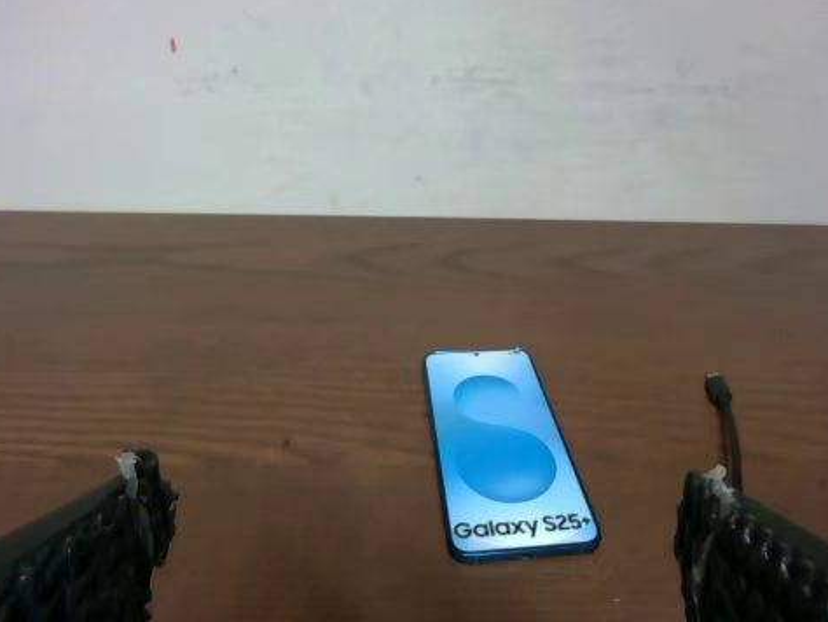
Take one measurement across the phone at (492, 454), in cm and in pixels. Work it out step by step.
Actual size ≈ 7.3 cm
Opposite edges: (438, 461), (564, 445)
Apparent size = √((564 - 438)² + (461 - 445)²) = 127 px
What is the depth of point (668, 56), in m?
0.542
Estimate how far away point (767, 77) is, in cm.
55.7
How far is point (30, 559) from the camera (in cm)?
6.8
